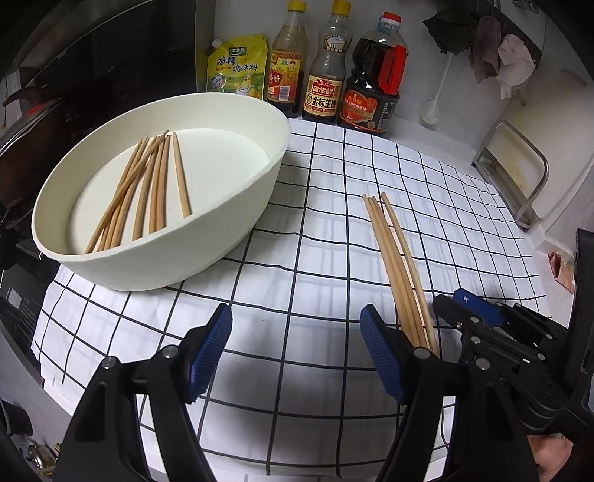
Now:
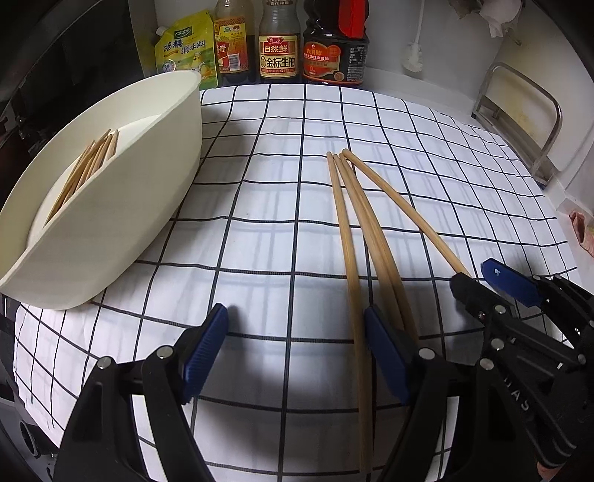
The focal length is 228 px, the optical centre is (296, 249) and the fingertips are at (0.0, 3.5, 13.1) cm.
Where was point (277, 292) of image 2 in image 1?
[339, 290]
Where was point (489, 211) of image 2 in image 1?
[475, 249]
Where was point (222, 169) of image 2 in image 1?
[288, 195]
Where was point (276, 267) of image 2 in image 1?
[337, 274]
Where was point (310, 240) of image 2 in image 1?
[358, 258]
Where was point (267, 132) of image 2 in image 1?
[317, 168]
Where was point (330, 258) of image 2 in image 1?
[372, 272]
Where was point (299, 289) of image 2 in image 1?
[353, 289]
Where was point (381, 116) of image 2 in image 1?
[401, 166]
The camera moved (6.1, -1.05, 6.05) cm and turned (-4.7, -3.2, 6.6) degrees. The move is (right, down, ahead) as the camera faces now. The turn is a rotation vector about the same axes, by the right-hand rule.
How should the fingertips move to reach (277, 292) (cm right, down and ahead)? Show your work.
Same point in image 1: (339, 290)
Lens distortion: small
Corrected for the turn = (339, 290) rotated by (4.7, 3.2, -6.6) degrees = (355, 265)
Parallax in x = 355 - 277 = 78 px
Pixels from centre = 355 - 296 = 59 px
Depth = (focal length * move right - pixels from centre * move ahead) / parallax = (228 * 6.1 - 59 * 6.05) / 78 = (1390.8 - 356.95) / 78 = 1033.85 / 78 = 13.3 cm
Right of the camera = (x - centre x) * depth / focal length = (277 - 296) * 13.3 / 228 = -1.1 cm
Down from the camera = (y - centre y) * depth / focal length = (292 - 249) * 13.3 / 228 = 2.5 cm
Offset = (right, down, depth) - fingertips = (-1.1, 2.5, 13.3) - (0.0, 3.5, 13.1) = (-1.1, -1.0, 0.2) cm
Between the fingers? yes
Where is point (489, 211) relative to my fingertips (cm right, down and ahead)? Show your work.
Same point in image 1: (475, 249)
Lens distortion: too large to triangulate
Depth ≈ 17.2 cm
Right of the camera ≈ 20.2 cm
Down from the camera ≈ -3.9 cm
Offset = (right, down, depth) - fingertips = (20.2, -3.9, 17.2) - (0.0, 3.5, 13.1) = (20.2, -7.4, 4.1) cm
Between the fingers? no
